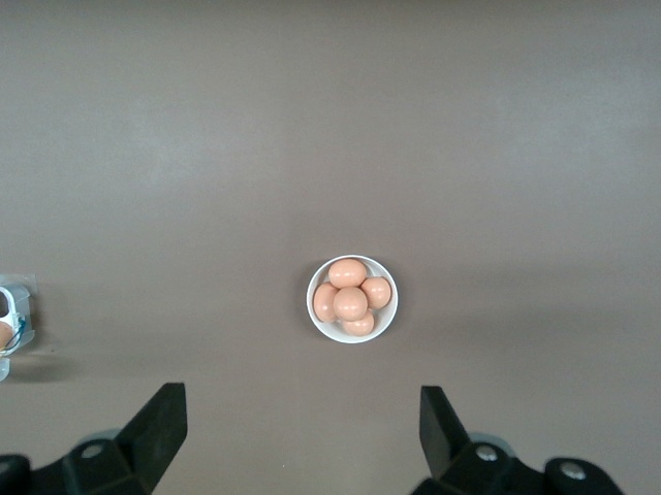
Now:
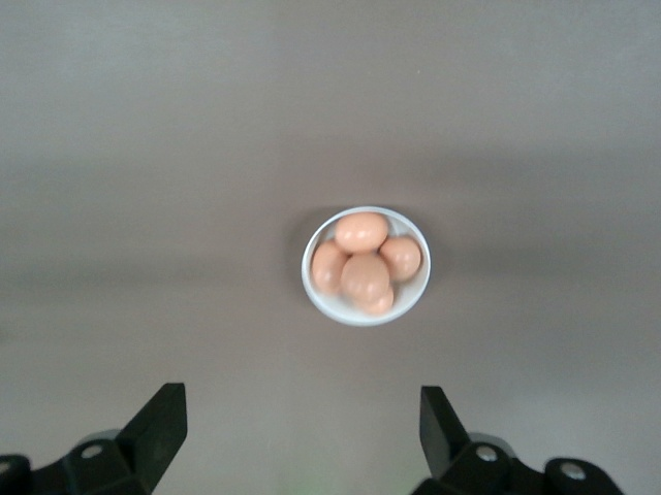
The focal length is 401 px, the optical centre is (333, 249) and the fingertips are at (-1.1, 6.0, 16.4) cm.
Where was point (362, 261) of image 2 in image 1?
[347, 291]
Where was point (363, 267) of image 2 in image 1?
[348, 295]
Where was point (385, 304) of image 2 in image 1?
[367, 326]
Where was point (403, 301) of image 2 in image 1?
[381, 325]
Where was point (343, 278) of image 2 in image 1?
[334, 305]
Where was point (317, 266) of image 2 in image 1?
[317, 300]
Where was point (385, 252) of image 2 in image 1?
[365, 286]
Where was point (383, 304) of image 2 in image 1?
[366, 326]
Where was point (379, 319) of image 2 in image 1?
[364, 337]
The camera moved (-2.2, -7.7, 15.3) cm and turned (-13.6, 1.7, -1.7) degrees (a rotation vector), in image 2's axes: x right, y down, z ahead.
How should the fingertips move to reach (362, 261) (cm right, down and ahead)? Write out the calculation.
Same point in image 1: (347, 291)
Lens distortion: small
Corrected for the turn = (347, 291) rotated by (13.6, -1.7, 1.7) degrees = (335, 196)
Disparity in y = 196 - 261 = -65 px
Pixels from centre = 196 - 249 = -53 px
Depth = (focal length * move down - pixels from centre * move ahead) / disparity = (401 * (-7.7) - (-53) * 15.3) / (-65) = (-3087.7 - (-810.9)) / (-65) = -2276.8 / (-65) = 35.0 cm
Right of the camera = (x - centre x) * depth / focal length = (362 - 333) * 35.0 / 401 = 2.5 cm
Down from the camera = (y - centre y) * depth / focal length = (261 - 249) * 35.0 / 401 = 1.0 cm
Offset = (right, down, depth) - fingertips = (2.5, 1.0, 35.0) - (-1.1, 6.0, 16.4) = (3.6, -5.0, 18.6) cm
Between the fingers? no
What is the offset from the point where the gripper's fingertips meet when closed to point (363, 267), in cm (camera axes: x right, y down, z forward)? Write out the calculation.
Same point in image 1: (348, 295)
Lens distortion: small
Corrected for the turn = (348, 295) rotated by (13.6, -1.7, 1.7) degrees = (336, 200)
Disparity in y = 200 - 267 = -67 px
Pixels from centre = 200 - 249 = -49 px
Depth = (focal length * move down - pixels from centre * move ahead) / disparity = (401 * (-7.7) - (-49) * 15.3) / (-67) = (-3087.7 - (-749.7)) / (-67) = -2338 / (-67) = 34.9 cm
Right of the camera = (x - centre x) * depth / focal length = (363 - 333) * 34.9 / 401 = 2.6 cm
Down from the camera = (y - centre y) * depth / focal length = (267 - 249) * 34.9 / 401 = 1.6 cm
Offset = (right, down, depth) - fingertips = (2.6, 1.6, 34.9) - (-1.1, 6.0, 16.4) = (3.7, -4.4, 18.5) cm
Between the fingers? no
